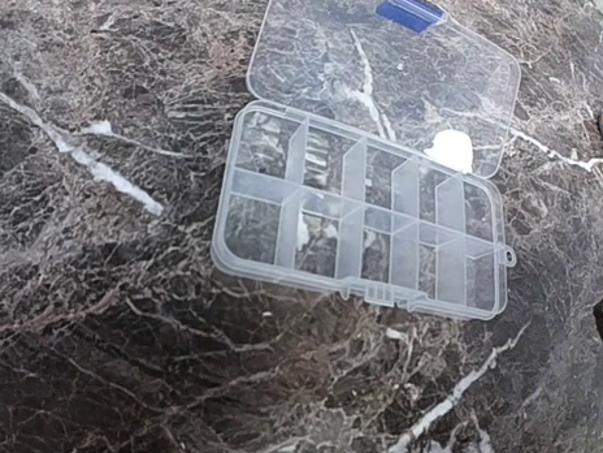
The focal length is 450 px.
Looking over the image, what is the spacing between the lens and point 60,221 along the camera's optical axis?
140 millimetres

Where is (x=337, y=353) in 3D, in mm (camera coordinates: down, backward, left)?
(47, -163, -14)

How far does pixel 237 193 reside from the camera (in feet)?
0.551

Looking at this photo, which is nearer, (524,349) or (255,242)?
(255,242)

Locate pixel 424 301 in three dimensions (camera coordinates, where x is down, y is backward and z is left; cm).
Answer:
(2.9, -17.0, -4.9)

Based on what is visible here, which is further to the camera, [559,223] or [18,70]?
[559,223]

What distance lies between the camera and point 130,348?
0.136 meters

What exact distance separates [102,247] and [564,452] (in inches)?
9.83

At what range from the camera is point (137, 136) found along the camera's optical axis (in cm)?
16.0

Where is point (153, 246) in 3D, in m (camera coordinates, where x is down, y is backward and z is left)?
(0.007, -0.150, 0.051)

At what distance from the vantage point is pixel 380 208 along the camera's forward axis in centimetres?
18.9

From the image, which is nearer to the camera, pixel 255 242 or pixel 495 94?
pixel 255 242

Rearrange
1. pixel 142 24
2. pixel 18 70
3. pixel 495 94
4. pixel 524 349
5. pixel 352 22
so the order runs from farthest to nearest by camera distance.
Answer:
pixel 495 94, pixel 352 22, pixel 524 349, pixel 142 24, pixel 18 70

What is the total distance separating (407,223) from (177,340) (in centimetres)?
11.0

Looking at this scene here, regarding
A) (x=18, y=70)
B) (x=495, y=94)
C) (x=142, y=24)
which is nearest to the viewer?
(x=18, y=70)

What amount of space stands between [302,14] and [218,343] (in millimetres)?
166

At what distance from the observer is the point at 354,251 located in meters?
0.180

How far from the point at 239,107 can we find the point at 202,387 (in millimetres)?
112

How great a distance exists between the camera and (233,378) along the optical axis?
0.479 ft

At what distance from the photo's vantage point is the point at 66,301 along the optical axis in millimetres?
132

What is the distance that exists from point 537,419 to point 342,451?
4.54 inches

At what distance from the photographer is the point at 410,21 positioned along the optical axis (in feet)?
0.628

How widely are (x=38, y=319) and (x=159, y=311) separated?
4.2 cm
